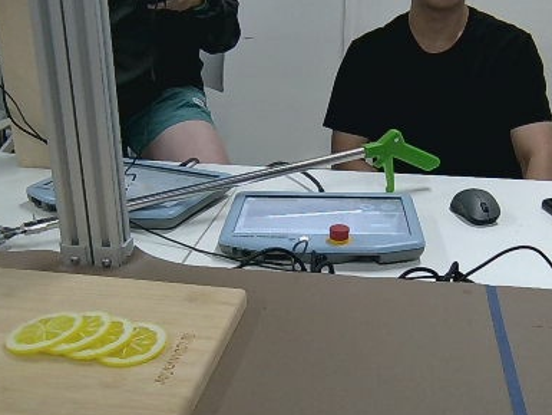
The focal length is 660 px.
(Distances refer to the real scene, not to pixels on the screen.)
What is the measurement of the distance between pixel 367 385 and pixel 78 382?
0.213 metres

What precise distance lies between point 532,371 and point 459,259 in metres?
0.445

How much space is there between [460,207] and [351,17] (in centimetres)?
148.8

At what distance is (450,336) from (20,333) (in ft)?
1.161

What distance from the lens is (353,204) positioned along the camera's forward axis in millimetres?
1089

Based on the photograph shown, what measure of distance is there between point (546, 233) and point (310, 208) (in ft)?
1.262

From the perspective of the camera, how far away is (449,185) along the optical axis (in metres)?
1.265

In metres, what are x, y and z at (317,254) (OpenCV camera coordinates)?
(0.057, 0.065, 0.911)

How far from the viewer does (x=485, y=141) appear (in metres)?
1.489

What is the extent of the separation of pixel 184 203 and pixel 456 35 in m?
0.786

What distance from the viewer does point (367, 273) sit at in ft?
2.966

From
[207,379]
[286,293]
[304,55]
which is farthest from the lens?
[304,55]

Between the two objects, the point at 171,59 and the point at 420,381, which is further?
the point at 171,59

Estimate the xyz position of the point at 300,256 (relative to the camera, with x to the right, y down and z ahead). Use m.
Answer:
(0.034, 0.067, 0.909)

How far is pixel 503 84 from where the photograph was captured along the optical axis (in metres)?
1.455

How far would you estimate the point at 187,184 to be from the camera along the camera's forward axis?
117.4cm

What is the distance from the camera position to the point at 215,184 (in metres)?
1.087

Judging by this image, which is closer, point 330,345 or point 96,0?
point 330,345

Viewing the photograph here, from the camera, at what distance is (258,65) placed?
100.60 inches

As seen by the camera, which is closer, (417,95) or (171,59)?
(417,95)

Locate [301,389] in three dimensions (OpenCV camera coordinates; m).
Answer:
(0.019, 0.138, 0.495)

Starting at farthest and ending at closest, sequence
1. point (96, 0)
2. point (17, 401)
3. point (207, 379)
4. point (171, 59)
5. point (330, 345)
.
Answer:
point (171, 59) → point (96, 0) → point (330, 345) → point (207, 379) → point (17, 401)

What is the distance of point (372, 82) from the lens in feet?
5.068
